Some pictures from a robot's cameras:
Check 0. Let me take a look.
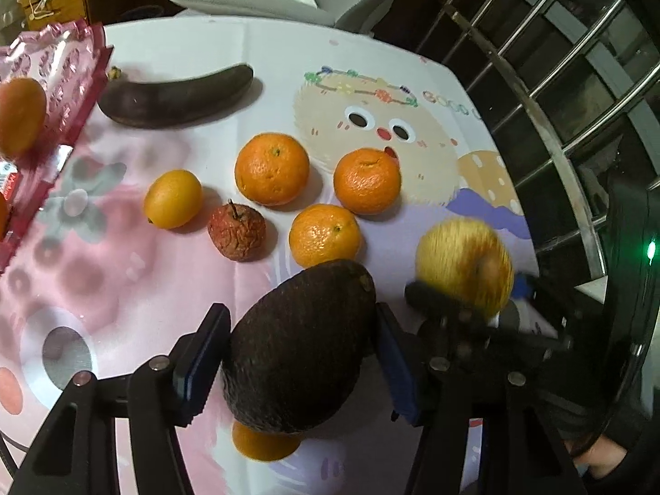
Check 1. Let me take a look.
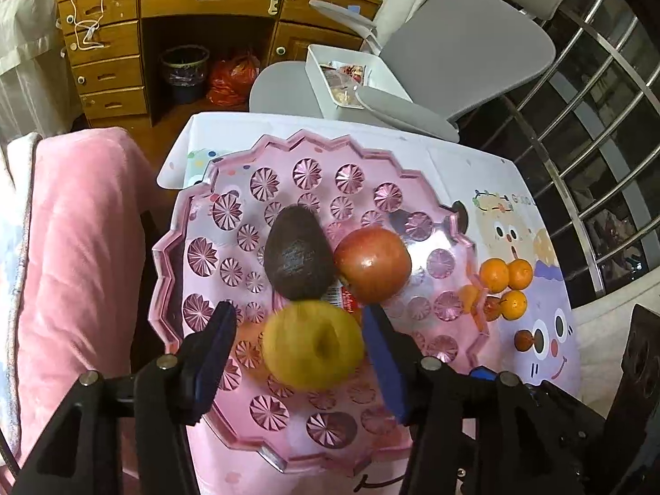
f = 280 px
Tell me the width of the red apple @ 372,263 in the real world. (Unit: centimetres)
5.8 cm
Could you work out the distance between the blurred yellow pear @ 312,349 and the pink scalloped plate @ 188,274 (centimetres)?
9.9 cm
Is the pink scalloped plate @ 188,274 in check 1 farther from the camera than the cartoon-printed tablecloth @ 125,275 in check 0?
Yes
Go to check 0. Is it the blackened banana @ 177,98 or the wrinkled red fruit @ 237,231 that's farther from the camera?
The blackened banana
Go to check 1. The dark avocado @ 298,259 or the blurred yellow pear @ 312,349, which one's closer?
The blurred yellow pear
